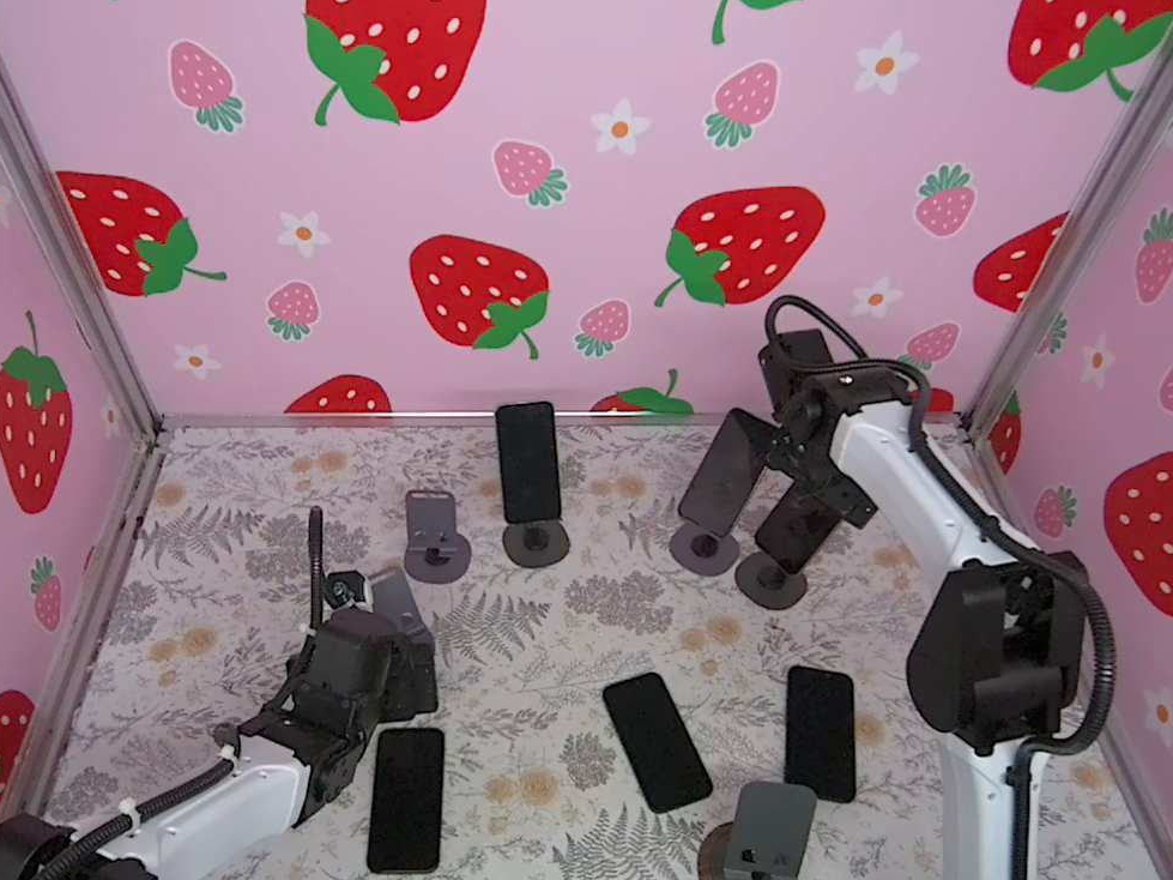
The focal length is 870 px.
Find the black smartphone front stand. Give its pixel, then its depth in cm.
(667, 769), 90.7 cm
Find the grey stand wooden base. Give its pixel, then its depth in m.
(750, 867), 0.794 m
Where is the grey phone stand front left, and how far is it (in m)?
(392, 597), 0.951 m
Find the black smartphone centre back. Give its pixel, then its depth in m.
(527, 440), 1.016 m
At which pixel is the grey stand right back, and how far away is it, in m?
(694, 547), 1.100 m
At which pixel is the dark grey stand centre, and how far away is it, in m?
(533, 544), 1.100 m
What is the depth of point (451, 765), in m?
0.917
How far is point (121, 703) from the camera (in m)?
0.966
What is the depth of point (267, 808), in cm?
58.7
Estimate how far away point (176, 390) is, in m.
1.229
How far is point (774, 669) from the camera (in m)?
0.990
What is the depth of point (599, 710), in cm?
95.9
